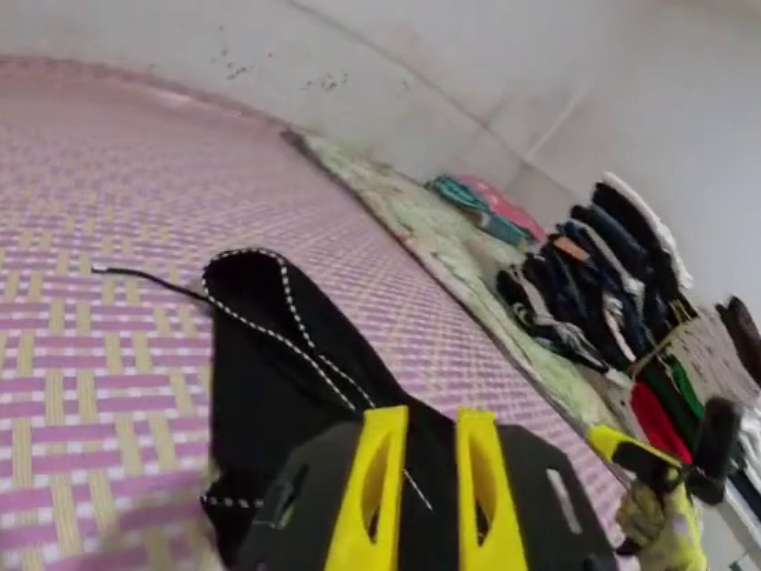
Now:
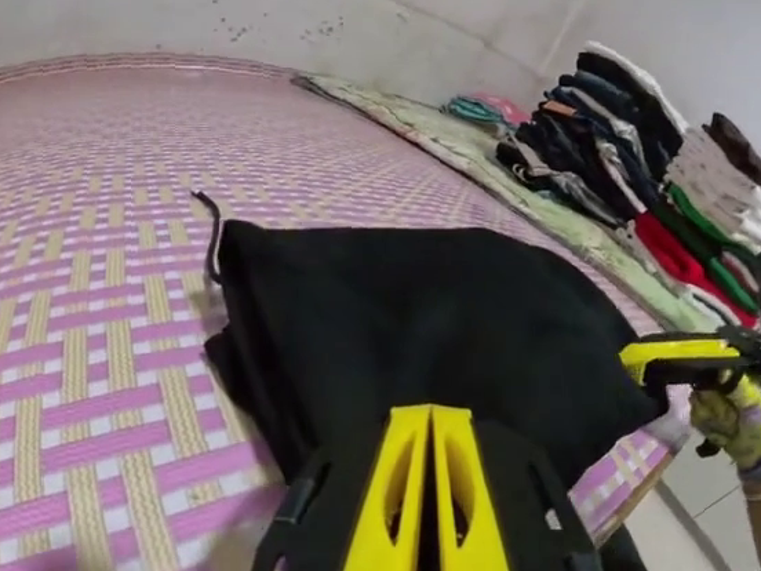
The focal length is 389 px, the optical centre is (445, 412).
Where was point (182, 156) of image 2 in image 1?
[171, 323]
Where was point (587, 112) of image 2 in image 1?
[600, 261]
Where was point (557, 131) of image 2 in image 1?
[567, 278]
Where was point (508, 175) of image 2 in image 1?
[508, 315]
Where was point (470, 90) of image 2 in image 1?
[459, 171]
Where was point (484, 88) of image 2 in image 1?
[473, 171]
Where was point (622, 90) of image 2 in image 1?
[639, 243]
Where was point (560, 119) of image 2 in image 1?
[570, 262]
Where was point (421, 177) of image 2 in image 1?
[432, 332]
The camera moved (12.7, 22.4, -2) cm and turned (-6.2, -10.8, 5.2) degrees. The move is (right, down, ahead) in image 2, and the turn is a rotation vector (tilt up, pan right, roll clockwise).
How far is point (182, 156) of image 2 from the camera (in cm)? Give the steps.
Match in image 1: (171, 323)
Lens distortion: too large to triangulate
Estimated depth ≈ 35.7 cm
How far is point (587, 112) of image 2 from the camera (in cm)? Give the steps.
Match in image 1: (600, 261)
Lens distortion: too large to triangulate
Estimated depth ≈ 69.1 cm
